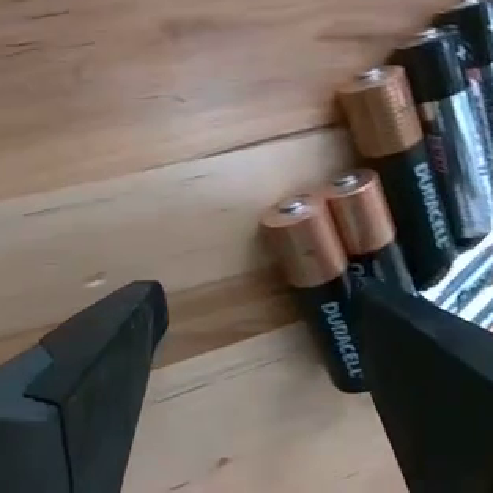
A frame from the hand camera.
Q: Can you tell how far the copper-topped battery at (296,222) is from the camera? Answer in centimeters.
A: 9 cm
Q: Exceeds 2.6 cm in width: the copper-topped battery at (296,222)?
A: nope
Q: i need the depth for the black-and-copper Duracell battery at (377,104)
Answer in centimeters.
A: 10 cm
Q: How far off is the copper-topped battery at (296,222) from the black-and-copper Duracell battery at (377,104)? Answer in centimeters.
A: 3 cm
